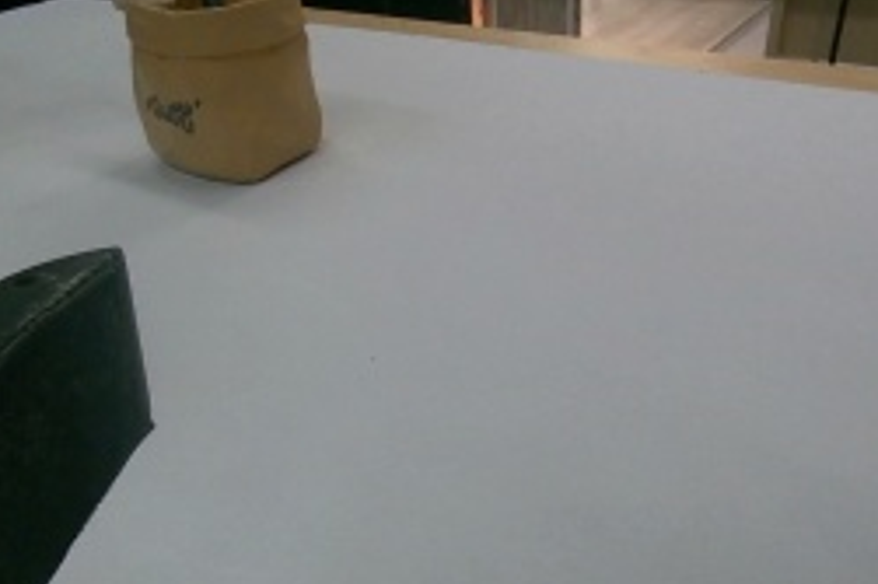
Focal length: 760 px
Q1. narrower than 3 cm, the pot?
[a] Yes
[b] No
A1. b

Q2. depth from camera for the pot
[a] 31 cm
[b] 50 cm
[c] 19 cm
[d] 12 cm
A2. a

